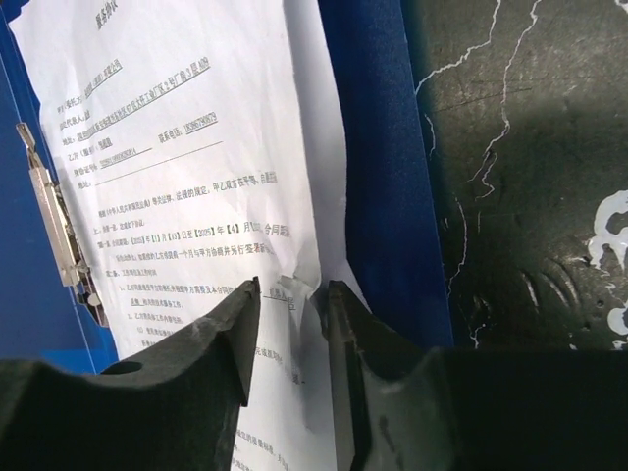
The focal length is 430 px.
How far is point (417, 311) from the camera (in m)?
0.180
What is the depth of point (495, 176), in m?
0.154
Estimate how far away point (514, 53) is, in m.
0.142
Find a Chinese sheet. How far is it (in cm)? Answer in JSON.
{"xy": [203, 183], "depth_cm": 18.9}
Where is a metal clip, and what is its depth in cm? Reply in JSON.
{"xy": [74, 270], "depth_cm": 25.9}
